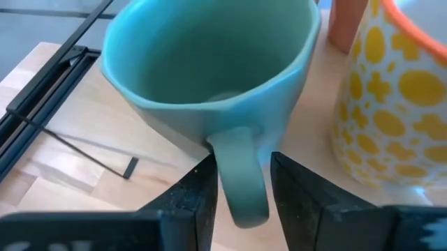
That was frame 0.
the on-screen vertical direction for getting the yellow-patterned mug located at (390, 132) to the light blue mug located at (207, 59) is up
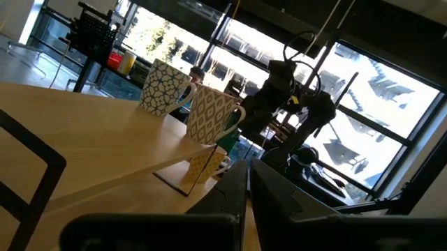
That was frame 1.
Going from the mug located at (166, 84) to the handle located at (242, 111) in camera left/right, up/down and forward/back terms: 15.6 cm right, 5.9 cm down and 1.2 cm back.
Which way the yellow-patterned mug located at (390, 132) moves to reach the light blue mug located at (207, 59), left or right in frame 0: left.
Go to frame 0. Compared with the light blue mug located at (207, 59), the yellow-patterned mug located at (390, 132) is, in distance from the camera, closer.
